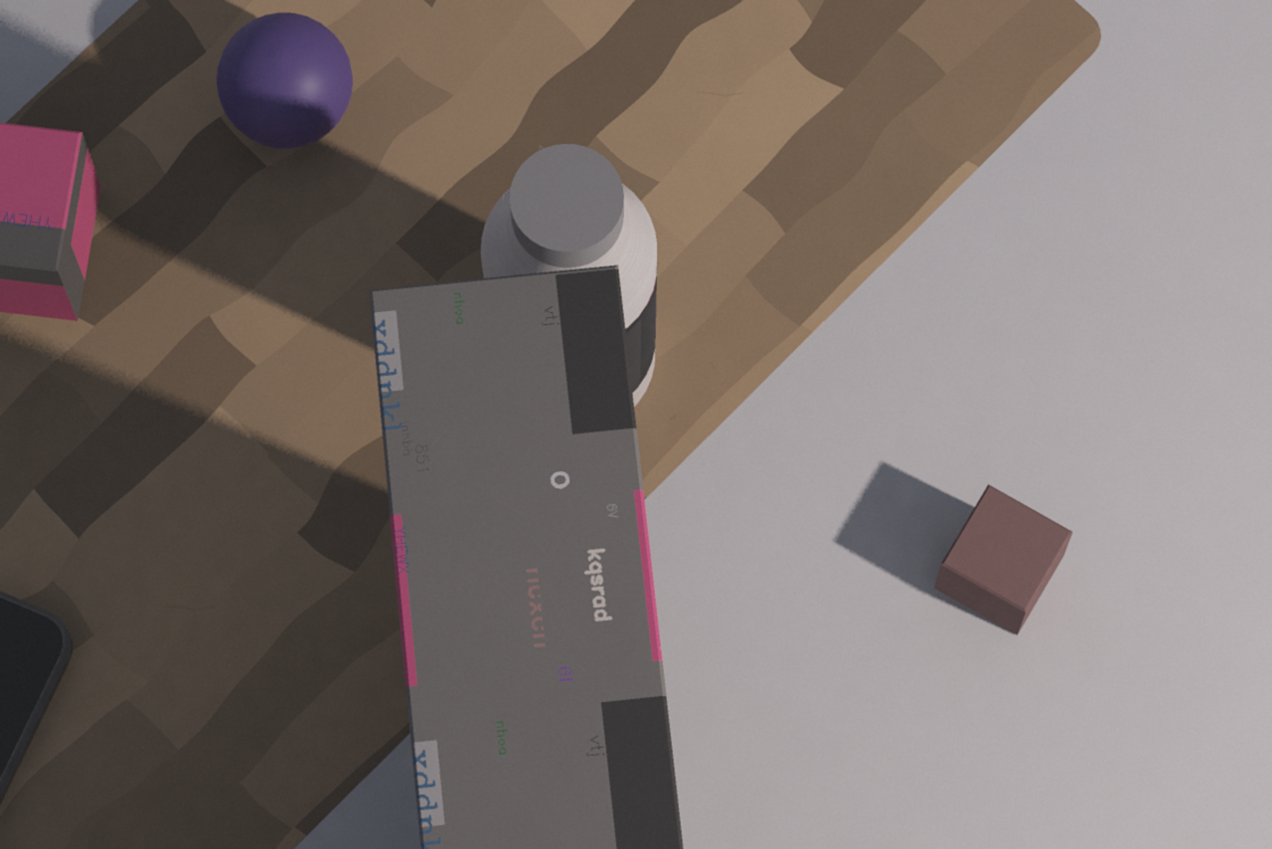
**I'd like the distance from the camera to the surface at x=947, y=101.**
About 1.2 m

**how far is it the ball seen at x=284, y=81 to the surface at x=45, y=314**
About 0.1 m

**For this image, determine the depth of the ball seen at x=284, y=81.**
About 1.2 m

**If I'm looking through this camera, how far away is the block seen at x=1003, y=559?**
About 1.2 m

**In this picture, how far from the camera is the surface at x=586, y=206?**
About 1.1 m

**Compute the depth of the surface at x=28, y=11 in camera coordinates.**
About 1.3 m

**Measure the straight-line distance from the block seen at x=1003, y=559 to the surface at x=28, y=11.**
About 0.3 m

